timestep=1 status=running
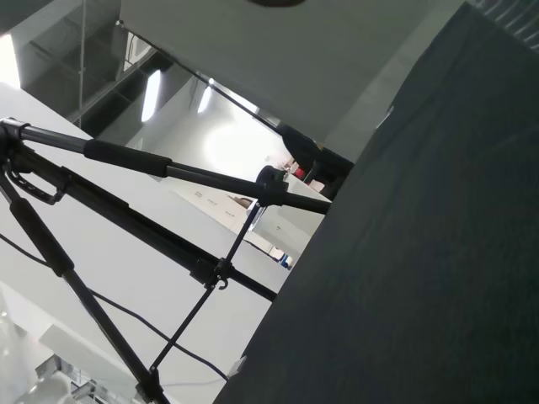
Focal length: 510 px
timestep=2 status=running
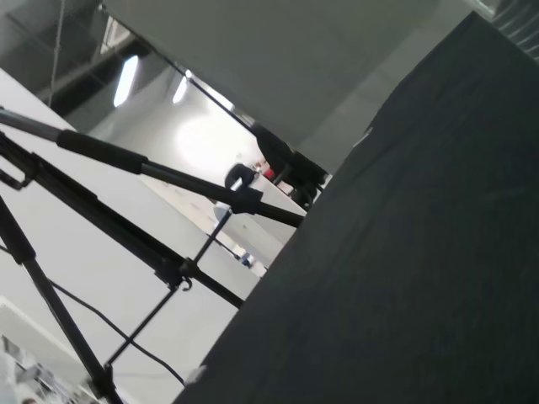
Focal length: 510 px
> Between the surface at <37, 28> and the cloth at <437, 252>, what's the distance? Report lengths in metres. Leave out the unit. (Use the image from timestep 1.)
4.86
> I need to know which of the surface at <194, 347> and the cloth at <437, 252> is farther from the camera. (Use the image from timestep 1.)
surface at <194, 347>
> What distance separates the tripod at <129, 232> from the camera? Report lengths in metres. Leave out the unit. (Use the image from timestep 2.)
0.83
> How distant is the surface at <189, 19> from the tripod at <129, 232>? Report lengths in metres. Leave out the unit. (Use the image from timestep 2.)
1.32
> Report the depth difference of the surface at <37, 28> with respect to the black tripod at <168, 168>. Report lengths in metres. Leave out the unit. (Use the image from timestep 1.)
3.63
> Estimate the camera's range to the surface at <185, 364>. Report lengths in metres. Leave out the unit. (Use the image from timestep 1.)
2.09
